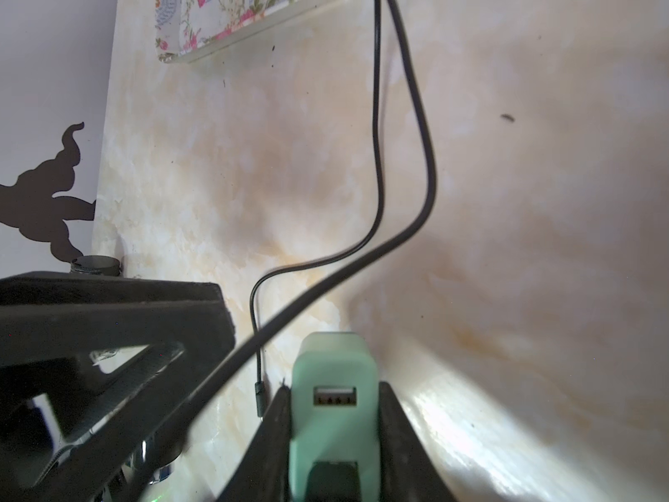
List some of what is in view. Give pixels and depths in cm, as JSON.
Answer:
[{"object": "green charger", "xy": [335, 366], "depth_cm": 8.3}]

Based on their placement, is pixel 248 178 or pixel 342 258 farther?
pixel 248 178

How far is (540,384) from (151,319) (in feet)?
0.40

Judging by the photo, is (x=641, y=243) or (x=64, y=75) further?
(x=64, y=75)

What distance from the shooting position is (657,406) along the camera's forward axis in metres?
0.08

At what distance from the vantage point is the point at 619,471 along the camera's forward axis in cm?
8.3

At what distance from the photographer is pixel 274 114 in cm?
16.4

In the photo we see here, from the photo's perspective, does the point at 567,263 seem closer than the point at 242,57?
Yes

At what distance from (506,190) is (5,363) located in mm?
145

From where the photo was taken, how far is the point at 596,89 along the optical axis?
0.267 ft

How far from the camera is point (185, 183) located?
9.03 inches

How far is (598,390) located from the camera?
0.277ft

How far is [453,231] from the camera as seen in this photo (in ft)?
0.35

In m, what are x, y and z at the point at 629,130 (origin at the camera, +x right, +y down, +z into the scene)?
(0.083, -0.032, 0.078)

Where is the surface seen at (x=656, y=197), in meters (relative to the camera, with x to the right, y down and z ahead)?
(0.087, -0.013, 0.075)

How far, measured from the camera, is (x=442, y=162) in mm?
108

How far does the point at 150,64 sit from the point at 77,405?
10.94 inches

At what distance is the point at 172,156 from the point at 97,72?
0.28 m
